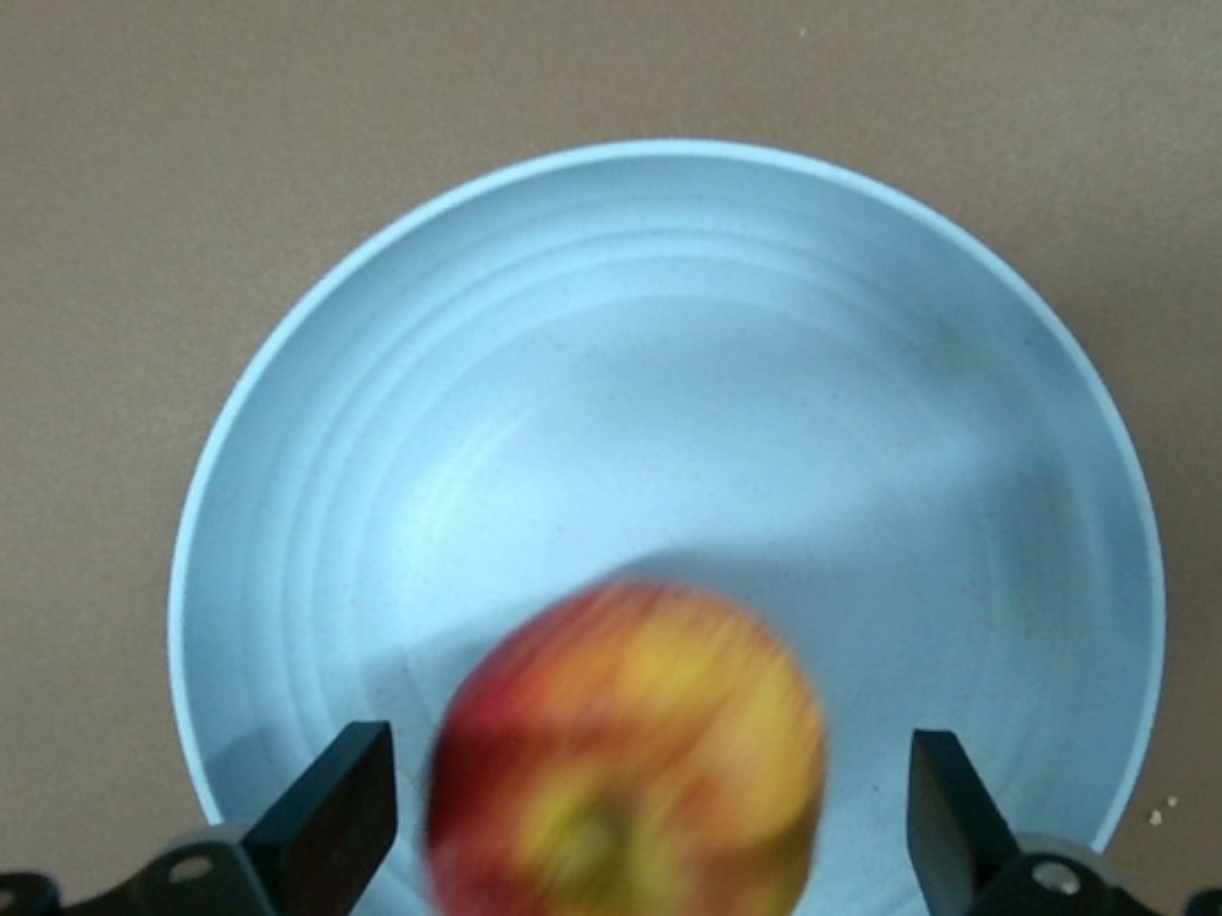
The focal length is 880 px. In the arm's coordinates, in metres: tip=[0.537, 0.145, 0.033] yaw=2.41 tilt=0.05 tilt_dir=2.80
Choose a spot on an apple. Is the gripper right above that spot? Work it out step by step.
Apple: at (629, 757)
Spot straight below the gripper: (654, 780)
Error right in the picture ≈ -0.003 m
Error up in the picture ≈ 0.014 m
Picture right, in the arm's axes = (cos(yaw), sin(yaw)) = (cos(2.41), sin(2.41)) = (-0.744, 0.668)
Picture up, in the arm's axes = (-sin(yaw), cos(yaw)) = (-0.668, -0.744)
Move = error right * picture right + error up * picture up = -0.003 * (-0.744, 0.668) + 0.014 * (-0.668, -0.744) = (-0.007, -0.012) m
Target = tip + move = (0.537, 0.145) + (-0.007, -0.012) = (0.530, 0.133) m
Length of the move = sqrt((-0.007)^2 + (-0.012)^2) = 0.014 m
Lined up (within 0.02 m)? 0.014 < 0.02, so yes
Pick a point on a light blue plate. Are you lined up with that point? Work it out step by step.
Light blue plate: at (710, 363)
Spot straight below the gripper: (654, 780)
Error right in the picture ≈ 0.013 m
Error up in the picture ≈ 0.079 m
Picture right, in the arm's axes = (cos(yaw), sin(yaw)) = (cos(2.41), sin(2.41)) = (-0.744, 0.668)
Picture up, in the arm's axes = (-sin(yaw), cos(yaw)) = (-0.668, -0.744)
Move = error right * picture right + error up * picture up = 0.013 * (-0.744, 0.668) + 0.079 * (-0.668, -0.744) = (-0.062, -0.050) m
Target = tip + move = (0.537, 0.145) + (-0.062, -0.050) = (0.475, 0.095) m
Length of the move = sqrt((-0.062)^2 + (-0.050)^2) = 0.080 m
Lined up (within 0.02 m)? 0.080 >= 0.02, so no
